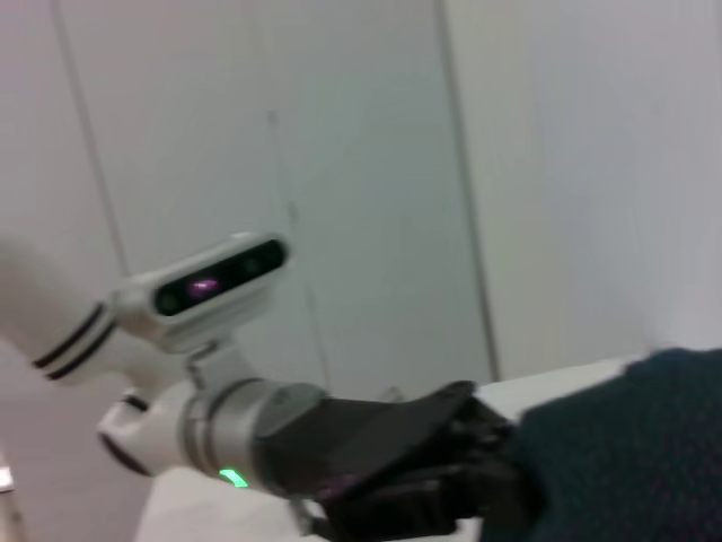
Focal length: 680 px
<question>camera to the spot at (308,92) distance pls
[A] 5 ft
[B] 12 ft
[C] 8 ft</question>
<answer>[A]</answer>
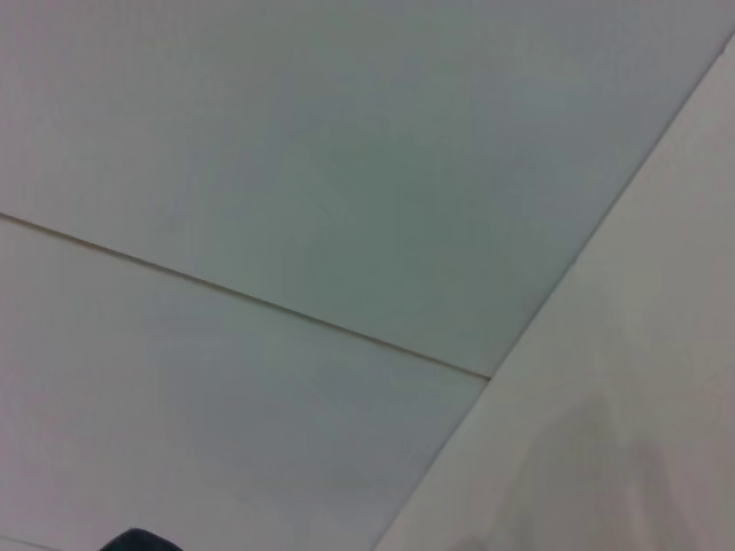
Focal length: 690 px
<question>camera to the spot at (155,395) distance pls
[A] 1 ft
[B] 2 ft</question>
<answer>[B]</answer>
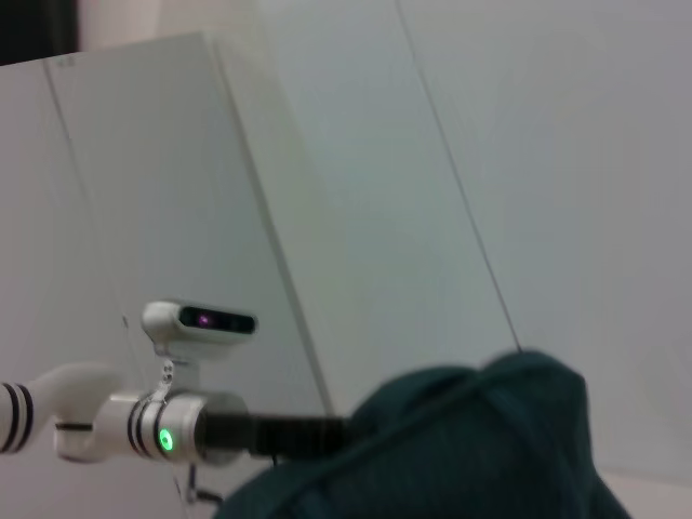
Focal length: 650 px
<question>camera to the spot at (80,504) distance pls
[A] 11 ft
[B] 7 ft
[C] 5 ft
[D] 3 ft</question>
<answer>[C]</answer>
